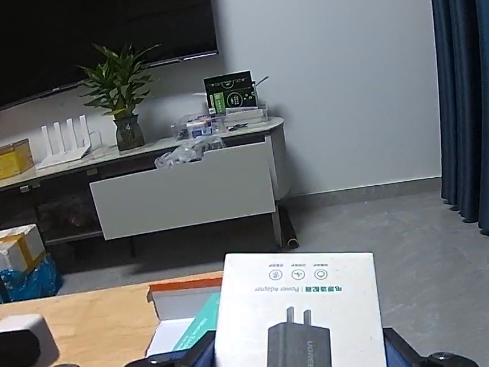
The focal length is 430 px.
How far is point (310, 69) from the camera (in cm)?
161.3
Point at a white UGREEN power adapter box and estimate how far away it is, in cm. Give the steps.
Pixel: (300, 345)
Edges: (214, 355), (384, 353)
Span in pixels = √((384 − 214)² + (355 − 353)²) = 170 px
True span ≈ 5.0 cm
Distance = focal length × true span ÷ span in pixels = 430 × 5.0 ÷ 170 = 12.6 cm
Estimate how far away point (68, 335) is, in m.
0.454
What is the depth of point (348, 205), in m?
1.842
